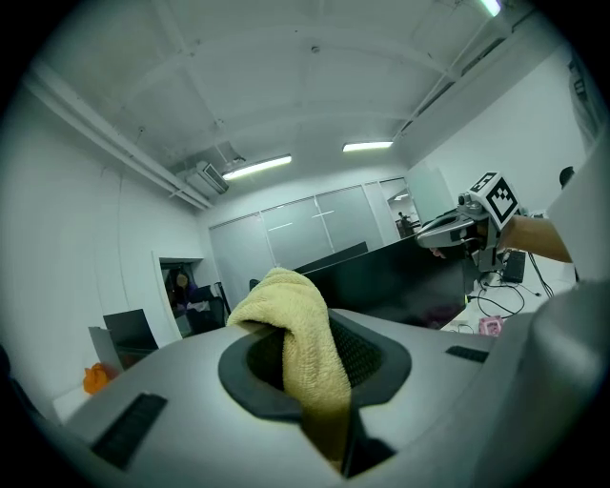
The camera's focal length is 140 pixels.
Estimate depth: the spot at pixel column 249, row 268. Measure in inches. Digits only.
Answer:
106.2
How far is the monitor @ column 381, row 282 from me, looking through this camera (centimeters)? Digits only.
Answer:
35.6
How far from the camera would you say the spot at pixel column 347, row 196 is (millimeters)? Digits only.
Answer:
3042
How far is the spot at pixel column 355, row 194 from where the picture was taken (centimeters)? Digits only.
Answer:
306.9
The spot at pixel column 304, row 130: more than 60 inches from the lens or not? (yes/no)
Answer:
Yes
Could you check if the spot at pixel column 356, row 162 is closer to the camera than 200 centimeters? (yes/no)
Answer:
No
